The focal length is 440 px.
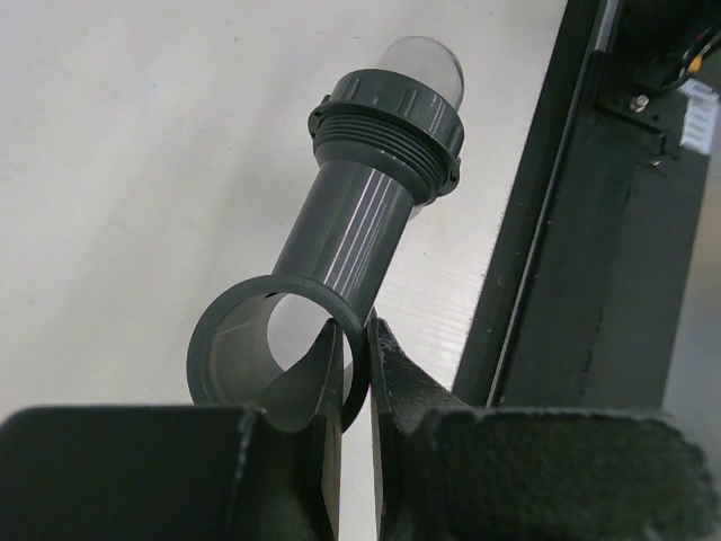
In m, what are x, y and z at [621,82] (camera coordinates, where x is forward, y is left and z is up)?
(0.393, -0.232, 0.175)

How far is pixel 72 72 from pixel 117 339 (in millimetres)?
211

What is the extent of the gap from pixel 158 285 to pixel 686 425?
1.382 feet

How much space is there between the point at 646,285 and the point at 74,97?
478mm

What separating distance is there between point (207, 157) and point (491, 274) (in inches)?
9.49

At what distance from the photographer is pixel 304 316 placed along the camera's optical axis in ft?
1.124

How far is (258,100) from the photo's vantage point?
0.353 meters

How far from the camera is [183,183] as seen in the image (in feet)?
1.093

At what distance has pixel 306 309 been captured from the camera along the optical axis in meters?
0.343

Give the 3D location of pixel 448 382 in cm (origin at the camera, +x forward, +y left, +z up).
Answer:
(33.3, -6.4, -7.9)

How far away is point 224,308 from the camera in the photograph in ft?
0.465

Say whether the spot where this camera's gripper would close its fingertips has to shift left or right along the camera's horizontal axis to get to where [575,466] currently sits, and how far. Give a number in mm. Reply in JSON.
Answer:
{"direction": "right", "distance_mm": 17}

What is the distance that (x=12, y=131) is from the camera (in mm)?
324

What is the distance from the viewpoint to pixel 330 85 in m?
0.364

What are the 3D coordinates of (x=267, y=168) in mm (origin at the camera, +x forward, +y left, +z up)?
(344, 75, 85)

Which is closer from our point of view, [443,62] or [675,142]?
[443,62]

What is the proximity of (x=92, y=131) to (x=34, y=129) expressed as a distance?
4.1 cm

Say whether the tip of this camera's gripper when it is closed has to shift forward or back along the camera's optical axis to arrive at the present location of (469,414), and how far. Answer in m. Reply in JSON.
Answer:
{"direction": "back", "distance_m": 0.116}

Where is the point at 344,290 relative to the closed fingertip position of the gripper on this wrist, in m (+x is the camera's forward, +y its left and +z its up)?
(0.000, 0.005, 0.013)

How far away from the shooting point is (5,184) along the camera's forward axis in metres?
0.316

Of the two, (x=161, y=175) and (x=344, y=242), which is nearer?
(x=344, y=242)

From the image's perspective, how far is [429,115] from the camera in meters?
0.165

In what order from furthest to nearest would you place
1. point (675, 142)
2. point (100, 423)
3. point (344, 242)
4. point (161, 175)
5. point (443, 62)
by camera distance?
point (675, 142)
point (161, 175)
point (443, 62)
point (344, 242)
point (100, 423)

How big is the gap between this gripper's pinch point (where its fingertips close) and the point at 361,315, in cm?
0.6

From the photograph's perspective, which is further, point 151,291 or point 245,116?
point 245,116

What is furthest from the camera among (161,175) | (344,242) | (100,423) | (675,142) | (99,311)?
(675,142)

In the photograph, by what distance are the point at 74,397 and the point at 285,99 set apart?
0.268m
